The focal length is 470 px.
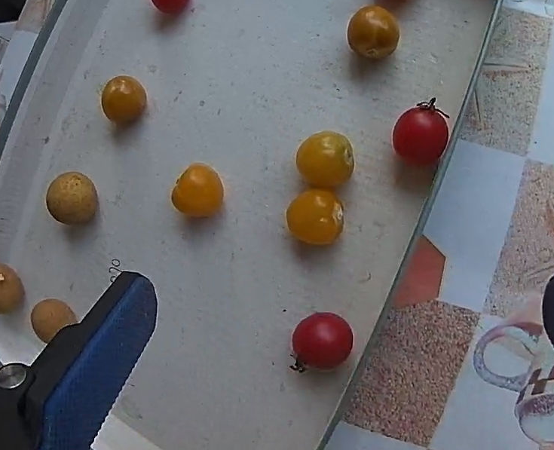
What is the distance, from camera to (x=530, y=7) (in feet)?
0.53

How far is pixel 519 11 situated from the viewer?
0.16 meters

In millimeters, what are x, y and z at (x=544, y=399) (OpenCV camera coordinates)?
(104, 76, 157)

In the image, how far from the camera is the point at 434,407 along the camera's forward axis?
0.569ft

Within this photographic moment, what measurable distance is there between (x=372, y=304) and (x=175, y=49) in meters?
0.15

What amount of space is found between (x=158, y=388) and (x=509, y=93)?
20.8 cm

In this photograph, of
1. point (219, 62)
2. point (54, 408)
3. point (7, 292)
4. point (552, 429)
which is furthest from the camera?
point (7, 292)

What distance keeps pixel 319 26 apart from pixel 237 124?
0.06 meters

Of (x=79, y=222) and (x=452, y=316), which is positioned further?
(x=79, y=222)

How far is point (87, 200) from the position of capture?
0.21 meters

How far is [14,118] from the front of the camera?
0.22m

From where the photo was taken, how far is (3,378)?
77 mm

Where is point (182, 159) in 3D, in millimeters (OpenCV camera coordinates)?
(-44, -29, 210)

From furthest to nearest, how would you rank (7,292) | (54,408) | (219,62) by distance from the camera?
(7,292)
(219,62)
(54,408)

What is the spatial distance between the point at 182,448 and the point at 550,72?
0.24 meters

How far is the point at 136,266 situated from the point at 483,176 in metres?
0.16

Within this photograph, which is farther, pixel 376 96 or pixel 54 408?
pixel 376 96

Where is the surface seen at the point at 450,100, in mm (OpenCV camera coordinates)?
(69, -49, 171)

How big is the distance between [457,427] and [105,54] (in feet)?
0.83

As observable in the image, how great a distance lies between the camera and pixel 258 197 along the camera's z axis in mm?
196

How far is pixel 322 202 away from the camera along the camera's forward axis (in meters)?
0.17

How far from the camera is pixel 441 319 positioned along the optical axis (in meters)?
0.17

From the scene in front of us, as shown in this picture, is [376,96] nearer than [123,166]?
Yes
